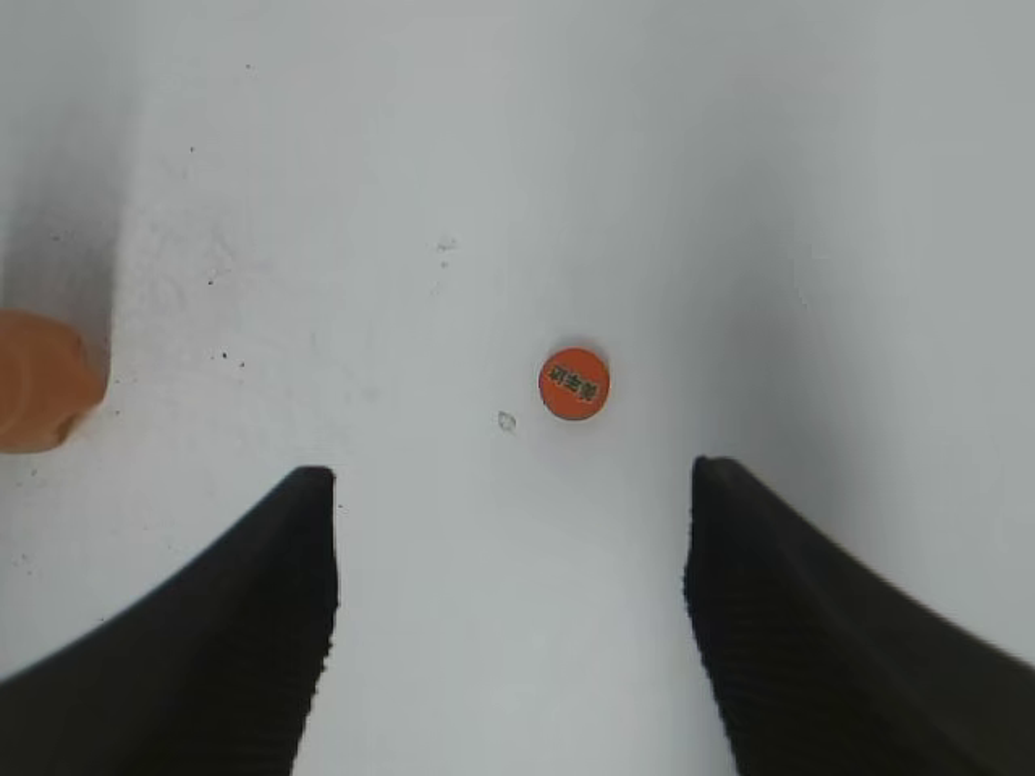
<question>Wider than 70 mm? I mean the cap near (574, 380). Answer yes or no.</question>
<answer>No</answer>
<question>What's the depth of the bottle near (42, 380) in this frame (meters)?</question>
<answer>0.323 m</answer>
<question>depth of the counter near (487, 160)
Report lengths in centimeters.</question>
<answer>34.7 cm</answer>
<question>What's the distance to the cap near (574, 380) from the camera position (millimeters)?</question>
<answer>315 mm</answer>
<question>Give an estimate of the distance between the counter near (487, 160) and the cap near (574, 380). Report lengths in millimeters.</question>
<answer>107 mm</answer>
